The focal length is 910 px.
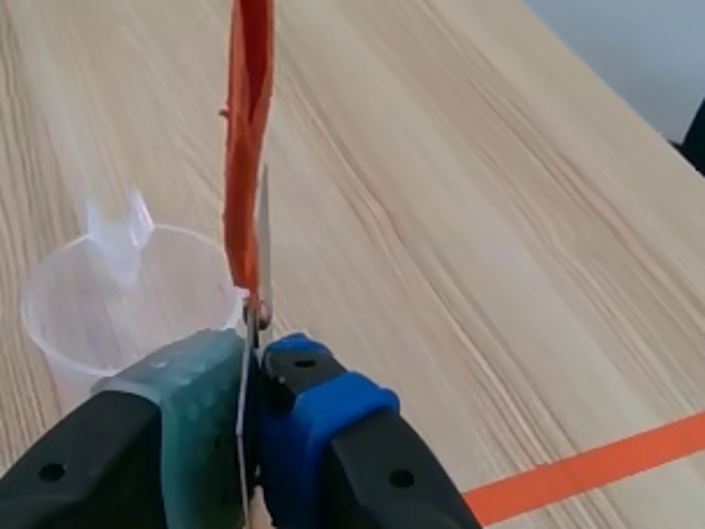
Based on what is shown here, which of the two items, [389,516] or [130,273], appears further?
[130,273]

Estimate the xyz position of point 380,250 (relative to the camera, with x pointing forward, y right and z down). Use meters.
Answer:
(0.547, 0.016, -0.008)

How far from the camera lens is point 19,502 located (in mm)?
80

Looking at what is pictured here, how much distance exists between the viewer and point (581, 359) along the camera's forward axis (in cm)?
49.3

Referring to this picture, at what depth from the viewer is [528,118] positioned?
0.653m

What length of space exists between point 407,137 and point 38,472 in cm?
55.9

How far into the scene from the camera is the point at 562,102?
67.0 cm

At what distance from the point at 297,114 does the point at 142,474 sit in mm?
563

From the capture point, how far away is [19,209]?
55.8 centimetres

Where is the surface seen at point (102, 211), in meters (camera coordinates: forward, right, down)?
(0.561, -0.154, -0.032)

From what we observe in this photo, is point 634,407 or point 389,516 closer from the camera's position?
point 389,516

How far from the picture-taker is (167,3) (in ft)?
2.423

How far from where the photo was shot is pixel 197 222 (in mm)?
556

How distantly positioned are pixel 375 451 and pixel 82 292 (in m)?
0.340

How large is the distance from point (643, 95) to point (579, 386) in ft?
2.401

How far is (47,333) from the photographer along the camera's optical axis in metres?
0.388

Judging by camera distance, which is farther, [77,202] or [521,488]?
[77,202]
